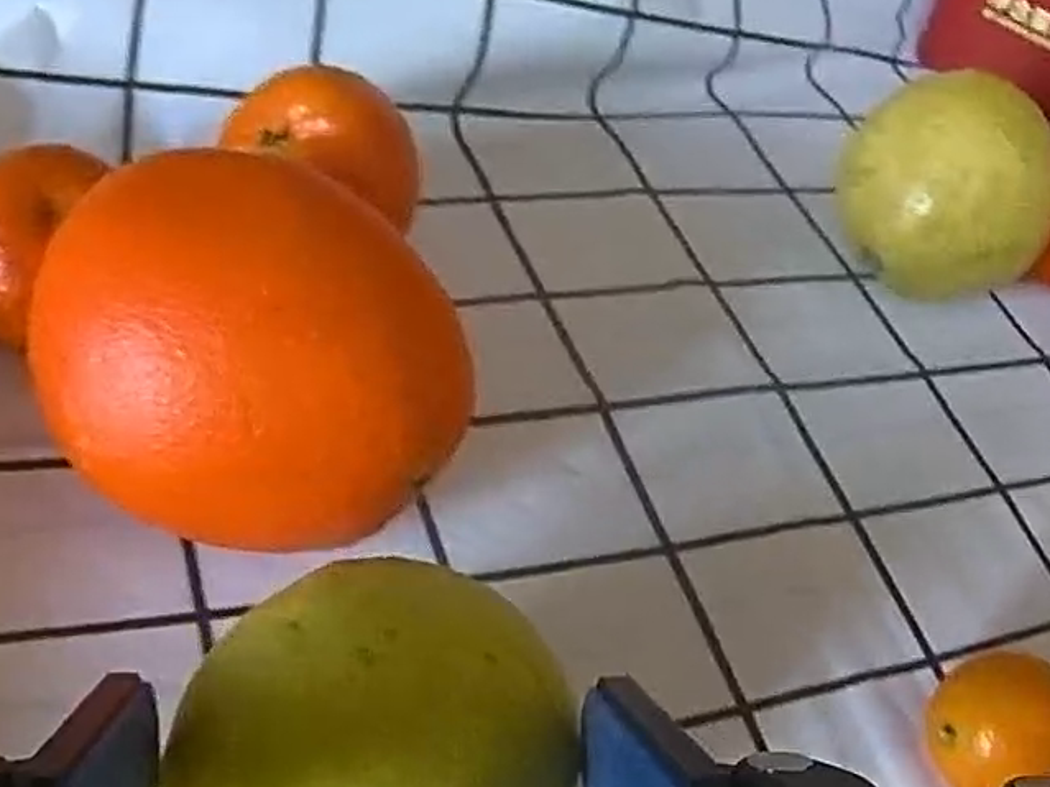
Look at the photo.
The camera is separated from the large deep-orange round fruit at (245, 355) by 19.3 centimetres.
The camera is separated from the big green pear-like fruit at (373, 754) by 12.0 centimetres.
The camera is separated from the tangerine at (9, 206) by 24.3 centimetres.
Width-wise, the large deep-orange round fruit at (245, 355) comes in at 7.5 centimetres.
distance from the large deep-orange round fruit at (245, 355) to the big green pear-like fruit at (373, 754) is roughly 8.6 centimetres
